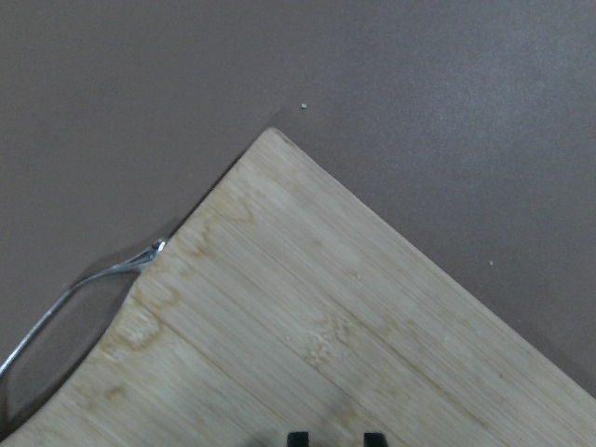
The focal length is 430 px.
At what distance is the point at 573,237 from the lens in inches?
8.09

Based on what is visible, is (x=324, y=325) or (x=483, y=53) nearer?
(x=324, y=325)

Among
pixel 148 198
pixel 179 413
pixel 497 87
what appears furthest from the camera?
pixel 497 87

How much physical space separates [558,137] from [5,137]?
250 millimetres

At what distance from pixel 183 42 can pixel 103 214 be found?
0.08 metres

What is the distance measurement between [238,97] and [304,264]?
8.0 centimetres

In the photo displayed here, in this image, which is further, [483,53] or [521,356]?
[483,53]

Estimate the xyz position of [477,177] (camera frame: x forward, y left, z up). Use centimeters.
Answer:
(20.2, -8.3, 2.1)

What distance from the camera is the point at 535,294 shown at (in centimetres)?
20.1

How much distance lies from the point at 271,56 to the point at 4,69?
113 millimetres

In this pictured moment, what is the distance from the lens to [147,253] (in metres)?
0.17

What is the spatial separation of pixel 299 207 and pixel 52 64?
12.2 centimetres

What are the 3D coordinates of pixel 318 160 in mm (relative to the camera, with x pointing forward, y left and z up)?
(193, -8, 28)

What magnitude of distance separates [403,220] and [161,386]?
12.2 cm

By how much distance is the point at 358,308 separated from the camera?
0.567ft

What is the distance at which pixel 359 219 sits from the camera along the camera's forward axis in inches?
6.92

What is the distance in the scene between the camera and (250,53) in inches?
7.61

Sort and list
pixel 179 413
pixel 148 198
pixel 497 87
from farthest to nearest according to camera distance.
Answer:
pixel 497 87
pixel 148 198
pixel 179 413

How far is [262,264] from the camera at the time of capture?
0.556ft

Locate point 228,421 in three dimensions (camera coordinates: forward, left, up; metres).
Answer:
(0.164, 0.027, -0.076)

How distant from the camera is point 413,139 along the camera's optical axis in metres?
0.20

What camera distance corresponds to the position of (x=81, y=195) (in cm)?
18.1

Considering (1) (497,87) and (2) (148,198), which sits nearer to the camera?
(2) (148,198)
